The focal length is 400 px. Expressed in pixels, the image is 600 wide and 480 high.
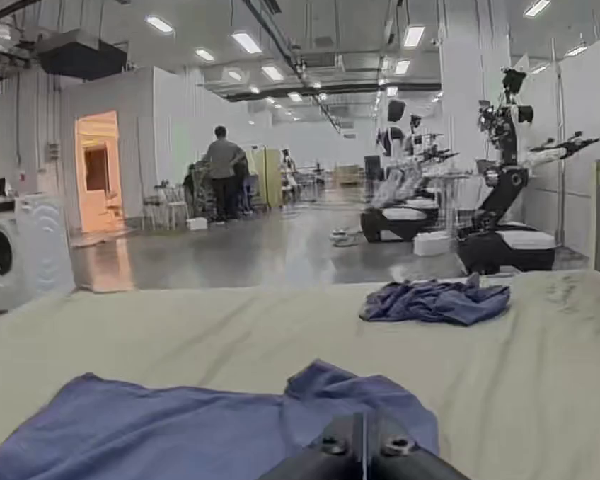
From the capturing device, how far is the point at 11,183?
674.2 cm

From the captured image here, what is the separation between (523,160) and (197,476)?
2.63 meters

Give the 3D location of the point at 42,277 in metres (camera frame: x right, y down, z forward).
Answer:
(-1.980, 0.259, 2.700)

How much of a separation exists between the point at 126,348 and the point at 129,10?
907.2cm

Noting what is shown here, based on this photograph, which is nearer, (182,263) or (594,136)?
(594,136)

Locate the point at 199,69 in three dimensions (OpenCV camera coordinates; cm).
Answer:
(-222.9, -361.6, 807.5)

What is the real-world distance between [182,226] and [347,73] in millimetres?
4603

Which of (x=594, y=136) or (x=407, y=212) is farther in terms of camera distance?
(x=407, y=212)

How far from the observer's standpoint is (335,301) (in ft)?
3.54

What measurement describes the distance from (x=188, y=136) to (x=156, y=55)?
2.08m

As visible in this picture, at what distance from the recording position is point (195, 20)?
7.53 metres

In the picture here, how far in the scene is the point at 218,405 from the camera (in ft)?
1.90

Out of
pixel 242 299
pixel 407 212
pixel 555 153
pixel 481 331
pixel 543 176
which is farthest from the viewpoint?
pixel 407 212

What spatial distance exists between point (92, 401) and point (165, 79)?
802.4 cm

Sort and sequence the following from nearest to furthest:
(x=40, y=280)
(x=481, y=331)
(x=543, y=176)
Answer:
(x=481, y=331) → (x=40, y=280) → (x=543, y=176)

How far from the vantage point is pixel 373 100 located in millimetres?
7617

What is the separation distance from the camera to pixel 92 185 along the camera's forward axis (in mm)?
7737

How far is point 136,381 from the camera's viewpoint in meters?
0.68

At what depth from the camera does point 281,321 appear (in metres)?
0.96

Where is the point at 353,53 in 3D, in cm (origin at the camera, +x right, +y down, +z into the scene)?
(103.2, -398.0, 796.4)

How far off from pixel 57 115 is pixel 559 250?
901.3 centimetres

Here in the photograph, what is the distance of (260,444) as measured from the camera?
0.47 meters

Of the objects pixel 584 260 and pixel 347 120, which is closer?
pixel 584 260
